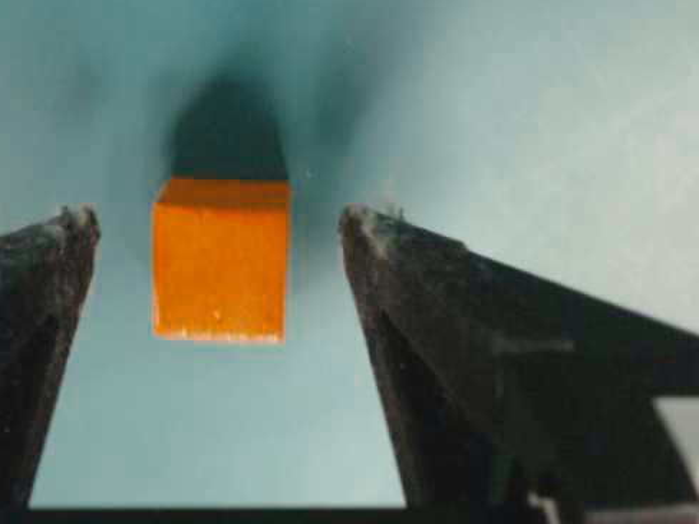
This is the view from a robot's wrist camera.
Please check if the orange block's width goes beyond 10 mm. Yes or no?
yes
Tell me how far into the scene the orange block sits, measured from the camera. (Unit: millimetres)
166 mm
